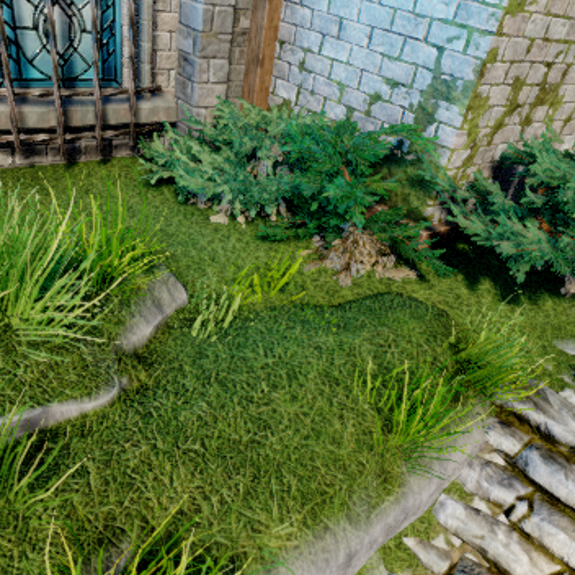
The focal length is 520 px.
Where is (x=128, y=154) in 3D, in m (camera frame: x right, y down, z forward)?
(-1.91, -1.51, 6.48)

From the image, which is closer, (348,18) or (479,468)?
(479,468)

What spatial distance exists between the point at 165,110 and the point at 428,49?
289 cm

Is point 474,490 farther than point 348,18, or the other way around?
point 348,18

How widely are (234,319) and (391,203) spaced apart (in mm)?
2511

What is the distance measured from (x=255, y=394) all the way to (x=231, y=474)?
2.17ft

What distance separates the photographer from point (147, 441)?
2.87 meters

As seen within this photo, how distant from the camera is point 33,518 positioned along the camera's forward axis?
234 cm

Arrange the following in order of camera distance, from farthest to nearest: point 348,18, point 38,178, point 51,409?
point 348,18, point 38,178, point 51,409

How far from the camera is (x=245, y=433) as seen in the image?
3.12 meters

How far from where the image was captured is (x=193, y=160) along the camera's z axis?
6.05 m

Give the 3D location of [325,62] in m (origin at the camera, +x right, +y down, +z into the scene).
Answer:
(0.40, -2.41, 6.36)

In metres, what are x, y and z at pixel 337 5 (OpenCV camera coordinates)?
(0.50, -2.86, 6.11)

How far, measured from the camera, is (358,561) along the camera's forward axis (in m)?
2.96

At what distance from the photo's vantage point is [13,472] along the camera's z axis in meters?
2.51

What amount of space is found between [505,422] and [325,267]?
2.23m

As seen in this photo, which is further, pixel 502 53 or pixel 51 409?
pixel 502 53

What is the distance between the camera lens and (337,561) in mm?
2816

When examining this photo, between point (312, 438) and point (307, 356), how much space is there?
2.47 ft

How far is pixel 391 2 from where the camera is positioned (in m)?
5.62

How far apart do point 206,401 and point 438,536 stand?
88.4 inches

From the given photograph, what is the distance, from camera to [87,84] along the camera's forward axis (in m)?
5.90

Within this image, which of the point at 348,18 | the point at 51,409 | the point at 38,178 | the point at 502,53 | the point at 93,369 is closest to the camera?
the point at 51,409
